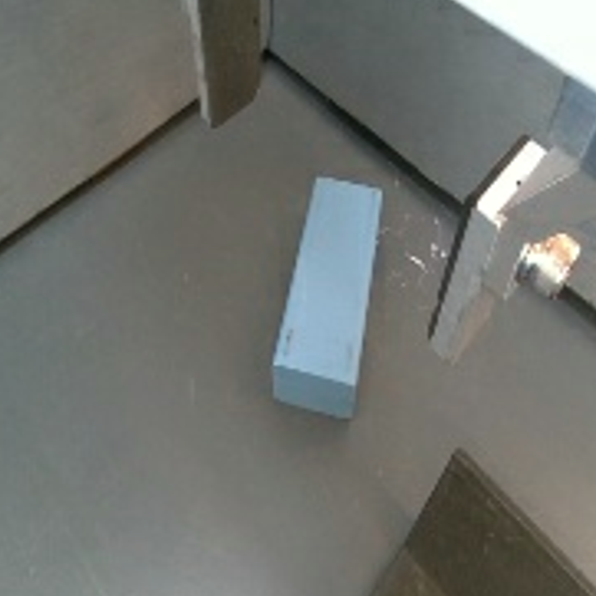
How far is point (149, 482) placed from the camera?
241mm

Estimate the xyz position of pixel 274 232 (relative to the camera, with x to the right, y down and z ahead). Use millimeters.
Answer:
(-14, -30, 315)

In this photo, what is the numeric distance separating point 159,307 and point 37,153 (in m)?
0.108

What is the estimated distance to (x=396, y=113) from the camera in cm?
33.7

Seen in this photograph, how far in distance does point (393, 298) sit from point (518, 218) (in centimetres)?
19.2

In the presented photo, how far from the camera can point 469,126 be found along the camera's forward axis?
313mm

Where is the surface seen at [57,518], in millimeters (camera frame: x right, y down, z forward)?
(-109, 75, 232)

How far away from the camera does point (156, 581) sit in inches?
8.66

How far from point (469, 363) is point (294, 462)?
0.332 ft

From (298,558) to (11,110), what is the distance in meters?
0.250

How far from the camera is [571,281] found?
0.929ft

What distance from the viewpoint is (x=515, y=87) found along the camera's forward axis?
300 mm

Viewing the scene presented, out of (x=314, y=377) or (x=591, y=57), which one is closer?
(x=591, y=57)

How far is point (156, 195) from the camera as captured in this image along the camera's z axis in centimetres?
32.9

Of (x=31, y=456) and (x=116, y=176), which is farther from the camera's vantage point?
(x=116, y=176)

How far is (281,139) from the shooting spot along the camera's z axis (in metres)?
0.356

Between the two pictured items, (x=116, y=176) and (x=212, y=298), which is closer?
(x=212, y=298)

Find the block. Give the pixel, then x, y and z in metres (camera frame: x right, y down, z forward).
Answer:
[324,294], at (0.013, -0.001, 0.261)
